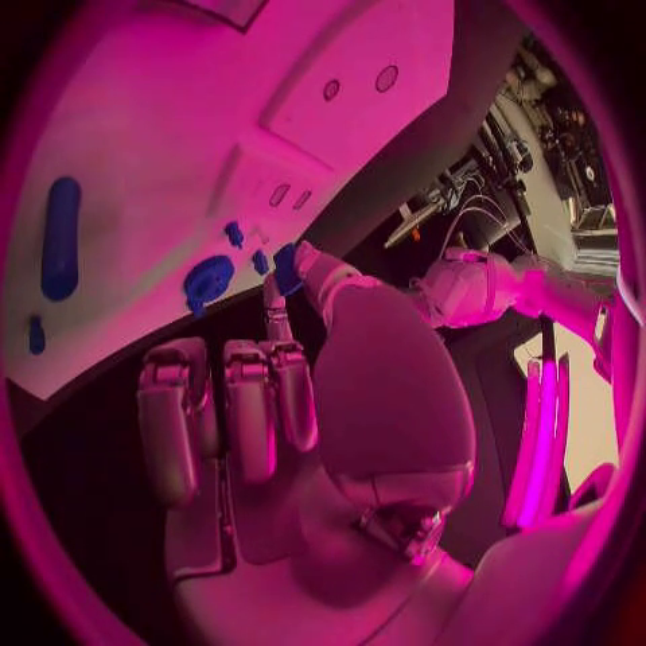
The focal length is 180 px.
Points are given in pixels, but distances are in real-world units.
(1) Can you measure the spot at pixel (185, 292) to the spot at pixel (185, 307)?
Solution: 1.3 in.
(2) Straight-line distance, the spot at pixel (337, 191) to the spot at pixel (160, 281)?
Solution: 8.7 in.
(3) Tell me how far it is between the spot at pixel (220, 171) and the spot at pixel (458, 189).
Solution: 51.3 in.
(4) What's the depth of the spot at pixel (292, 222) in this frame?
Solution: 8.5 in.
(5) Ranking the spot at pixel (458, 189) and the spot at pixel (160, 281) by distance from the camera, which comes out farther?
Solution: The spot at pixel (458, 189).
(6) Which is the closer of the two, the spot at pixel (185, 307) or the spot at pixel (220, 171)?
Solution: The spot at pixel (220, 171).
